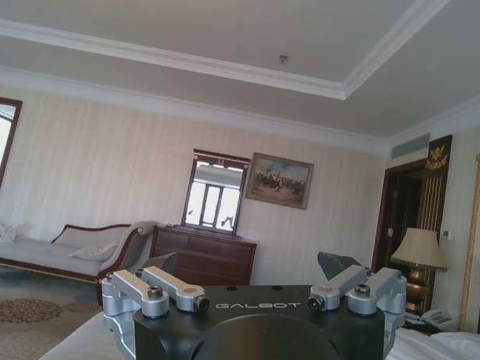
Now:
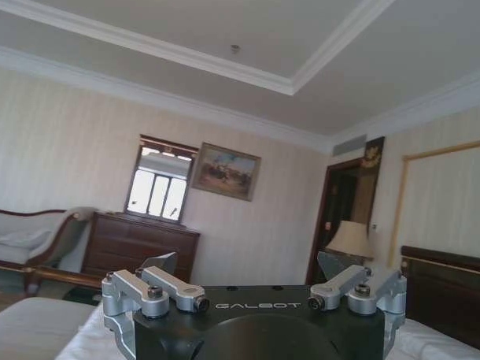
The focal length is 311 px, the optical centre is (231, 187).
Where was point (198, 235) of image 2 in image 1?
[254, 245]
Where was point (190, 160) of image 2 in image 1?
[243, 171]
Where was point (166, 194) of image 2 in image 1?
[218, 204]
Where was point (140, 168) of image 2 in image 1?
[196, 181]
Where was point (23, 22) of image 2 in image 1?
[88, 56]
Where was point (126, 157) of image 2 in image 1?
[181, 172]
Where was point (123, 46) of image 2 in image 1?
[176, 68]
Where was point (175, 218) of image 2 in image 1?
[230, 229]
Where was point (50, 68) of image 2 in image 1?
[111, 94]
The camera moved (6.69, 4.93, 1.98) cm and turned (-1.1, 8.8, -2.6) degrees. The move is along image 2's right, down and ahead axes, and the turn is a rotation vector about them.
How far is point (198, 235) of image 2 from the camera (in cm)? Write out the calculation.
In image 1: (254, 245)
Lens distortion: small
Corrected for the turn = (254, 245) rotated by (1.1, -8.8, 2.6) degrees = (204, 239)
Shift in x = 204 − 198 = 6 px, too small to triangulate
Depth ≈ 348.1 cm
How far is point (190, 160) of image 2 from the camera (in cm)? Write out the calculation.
In image 1: (243, 171)
Lens distortion: small
Corrected for the turn = (243, 171) rotated by (1.1, -8.8, 2.6) degrees = (196, 164)
Shift in x = 196 − 190 = 6 px, too small to triangulate
Depth ≈ 387.0 cm
